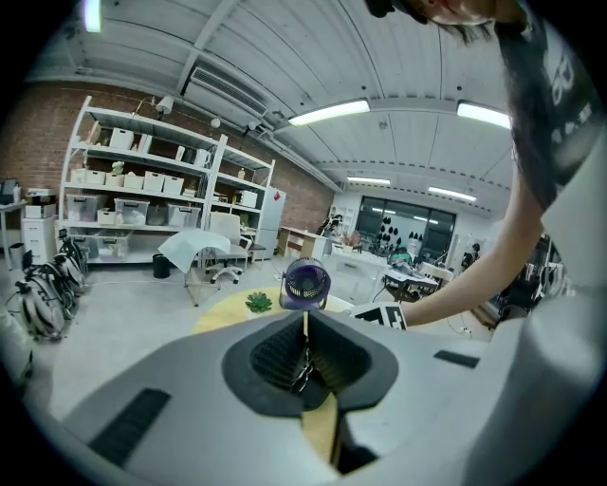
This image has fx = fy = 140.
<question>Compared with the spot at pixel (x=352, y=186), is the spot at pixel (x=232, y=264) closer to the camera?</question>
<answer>yes</answer>
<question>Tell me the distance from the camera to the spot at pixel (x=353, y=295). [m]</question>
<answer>2.26 m</answer>
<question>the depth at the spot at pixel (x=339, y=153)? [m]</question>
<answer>3.20 m</answer>
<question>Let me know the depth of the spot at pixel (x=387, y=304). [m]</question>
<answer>0.19 m</answer>
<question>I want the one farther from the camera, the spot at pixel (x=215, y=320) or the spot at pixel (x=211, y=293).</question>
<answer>the spot at pixel (x=211, y=293)</answer>
